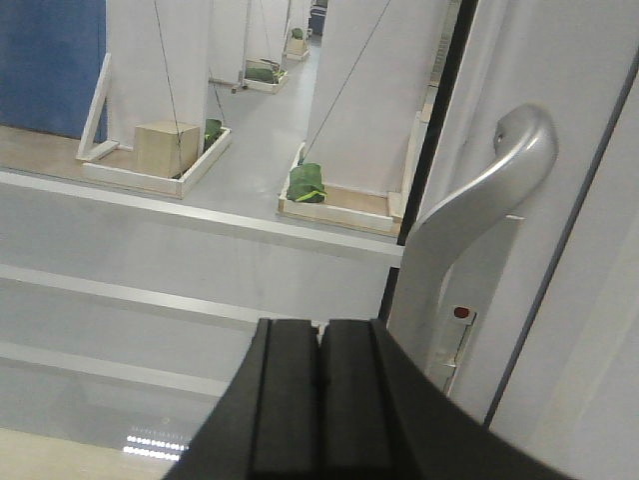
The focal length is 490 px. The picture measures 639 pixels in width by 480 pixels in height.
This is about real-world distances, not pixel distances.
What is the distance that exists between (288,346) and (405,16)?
25.7 cm

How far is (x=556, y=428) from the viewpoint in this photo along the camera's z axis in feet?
1.073

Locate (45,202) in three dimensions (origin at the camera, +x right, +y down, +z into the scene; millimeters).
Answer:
(-171, -13, 317)

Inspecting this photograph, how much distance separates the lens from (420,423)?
7.5 cm

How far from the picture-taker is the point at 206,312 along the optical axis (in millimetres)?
335

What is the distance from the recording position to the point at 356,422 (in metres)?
0.079

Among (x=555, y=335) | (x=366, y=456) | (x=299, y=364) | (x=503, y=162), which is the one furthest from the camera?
(x=555, y=335)

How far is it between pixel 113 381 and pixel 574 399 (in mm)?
317

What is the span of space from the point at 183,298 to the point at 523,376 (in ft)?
0.730

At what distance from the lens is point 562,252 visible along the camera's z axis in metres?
0.280

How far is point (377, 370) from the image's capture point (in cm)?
9.1

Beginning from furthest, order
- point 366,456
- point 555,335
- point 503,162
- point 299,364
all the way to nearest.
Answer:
1. point 555,335
2. point 503,162
3. point 299,364
4. point 366,456

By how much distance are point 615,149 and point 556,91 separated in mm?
43

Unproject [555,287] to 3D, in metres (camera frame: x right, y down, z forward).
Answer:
(0.138, 0.037, 0.284)

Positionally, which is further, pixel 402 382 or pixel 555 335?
pixel 555 335

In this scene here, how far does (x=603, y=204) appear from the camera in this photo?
26.4cm

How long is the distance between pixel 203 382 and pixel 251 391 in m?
0.288

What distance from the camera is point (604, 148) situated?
0.270 m

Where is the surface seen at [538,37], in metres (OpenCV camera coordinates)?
(0.109, -0.091, 0.243)

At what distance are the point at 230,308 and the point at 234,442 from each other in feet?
0.880

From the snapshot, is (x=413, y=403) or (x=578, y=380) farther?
(x=578, y=380)

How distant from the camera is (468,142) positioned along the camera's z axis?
0.293 m
